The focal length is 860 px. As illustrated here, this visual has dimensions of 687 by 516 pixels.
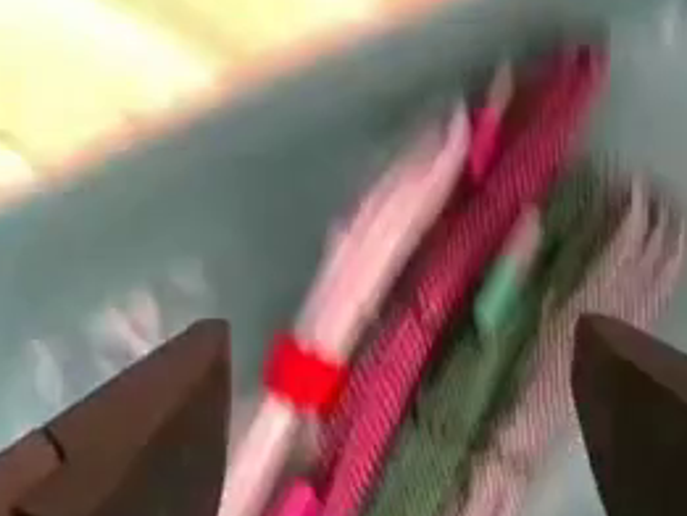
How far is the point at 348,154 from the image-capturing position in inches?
9.05

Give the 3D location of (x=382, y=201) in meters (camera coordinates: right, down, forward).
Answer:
(0.010, -0.015, 0.220)

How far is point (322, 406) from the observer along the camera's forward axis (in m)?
0.22

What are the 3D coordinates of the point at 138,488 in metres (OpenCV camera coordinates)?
(-0.016, 0.018, 0.069)

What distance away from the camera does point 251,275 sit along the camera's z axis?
230 millimetres

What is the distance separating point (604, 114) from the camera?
0.23 m

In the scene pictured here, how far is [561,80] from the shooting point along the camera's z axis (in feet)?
0.75

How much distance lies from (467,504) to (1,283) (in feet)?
0.44

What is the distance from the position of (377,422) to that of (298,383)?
0.074ft

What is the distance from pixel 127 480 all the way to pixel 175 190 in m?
0.17

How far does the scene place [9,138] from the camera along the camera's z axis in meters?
0.23

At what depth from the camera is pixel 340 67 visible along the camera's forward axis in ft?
0.75

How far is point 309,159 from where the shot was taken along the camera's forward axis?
23.0 cm

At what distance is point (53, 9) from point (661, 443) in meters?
0.20
